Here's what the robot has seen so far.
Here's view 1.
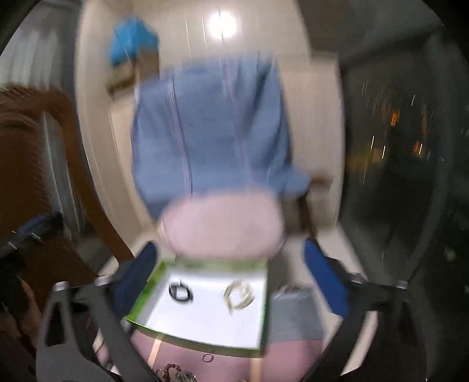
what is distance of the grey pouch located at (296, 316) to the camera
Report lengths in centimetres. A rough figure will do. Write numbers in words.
twenty-eight centimetres
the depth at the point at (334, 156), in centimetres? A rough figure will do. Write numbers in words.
ninety-seven centimetres
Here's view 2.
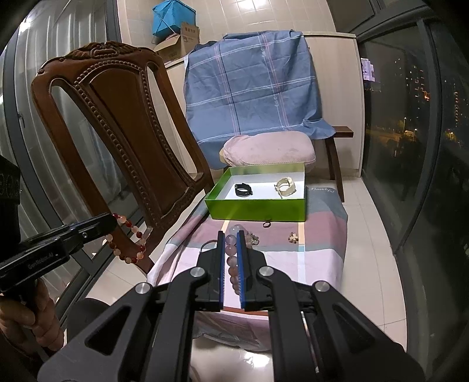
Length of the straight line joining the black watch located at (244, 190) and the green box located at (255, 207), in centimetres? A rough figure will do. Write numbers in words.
sixteen centimetres
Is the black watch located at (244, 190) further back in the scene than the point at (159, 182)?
yes
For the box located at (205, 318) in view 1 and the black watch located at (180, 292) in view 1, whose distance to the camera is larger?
the black watch
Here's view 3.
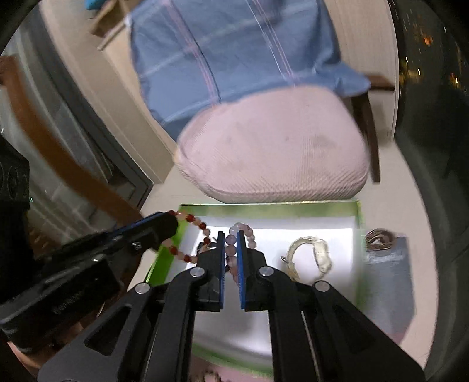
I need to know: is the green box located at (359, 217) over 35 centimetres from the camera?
no
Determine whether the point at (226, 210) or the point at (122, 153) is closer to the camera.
the point at (226, 210)
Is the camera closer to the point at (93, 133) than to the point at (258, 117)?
no
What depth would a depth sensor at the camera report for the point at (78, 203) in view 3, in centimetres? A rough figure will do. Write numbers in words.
one hundred one centimetres
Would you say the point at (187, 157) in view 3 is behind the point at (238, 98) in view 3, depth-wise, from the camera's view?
no
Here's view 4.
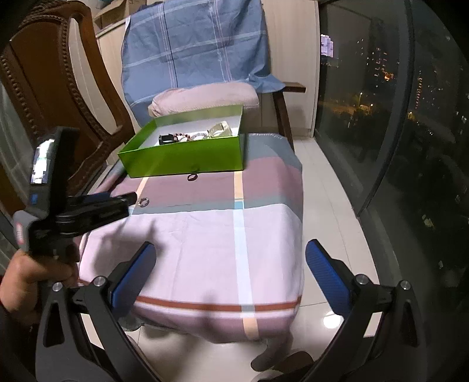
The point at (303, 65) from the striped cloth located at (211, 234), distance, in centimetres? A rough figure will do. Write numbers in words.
one hundred eighteen centimetres
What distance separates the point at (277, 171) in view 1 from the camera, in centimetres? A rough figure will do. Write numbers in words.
ninety-seven centimetres
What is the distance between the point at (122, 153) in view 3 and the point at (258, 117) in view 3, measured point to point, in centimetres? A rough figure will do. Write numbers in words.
one hundred five centimetres
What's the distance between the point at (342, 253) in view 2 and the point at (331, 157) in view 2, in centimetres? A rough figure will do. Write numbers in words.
eighty centimetres
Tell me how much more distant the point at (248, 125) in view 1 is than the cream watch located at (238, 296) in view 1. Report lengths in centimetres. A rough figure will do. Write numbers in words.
fifty-nine centimetres
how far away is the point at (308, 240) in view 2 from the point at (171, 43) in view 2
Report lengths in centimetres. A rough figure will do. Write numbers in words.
one hundred fifty-nine centimetres
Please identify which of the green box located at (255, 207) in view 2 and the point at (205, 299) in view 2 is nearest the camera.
the point at (205, 299) in view 2
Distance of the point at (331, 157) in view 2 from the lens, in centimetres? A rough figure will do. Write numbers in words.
ninety-eight centimetres
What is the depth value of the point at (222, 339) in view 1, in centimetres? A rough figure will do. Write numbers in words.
twenty-six centimetres
